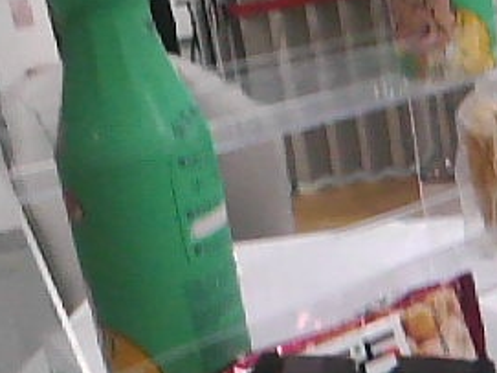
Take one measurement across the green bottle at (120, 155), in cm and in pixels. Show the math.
True size ≈ 6.2 cm
Edge pixels: (60, 170), (210, 135)
Size in pixels = sqrt((210 - 60)^2 + (170 - 135)^2) = 154 px
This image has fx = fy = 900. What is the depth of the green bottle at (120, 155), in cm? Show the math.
Depth = focal length * true size / size in pixels = 900 * 6.2 / 154 = 36.2 cm
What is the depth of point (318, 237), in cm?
94.5
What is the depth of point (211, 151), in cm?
38.8
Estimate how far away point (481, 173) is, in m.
0.523
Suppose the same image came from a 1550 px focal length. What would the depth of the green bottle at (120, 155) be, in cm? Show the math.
Depth = focal length * true size / size in pixels = 1550 * 6.2 / 154 = 62.4 cm
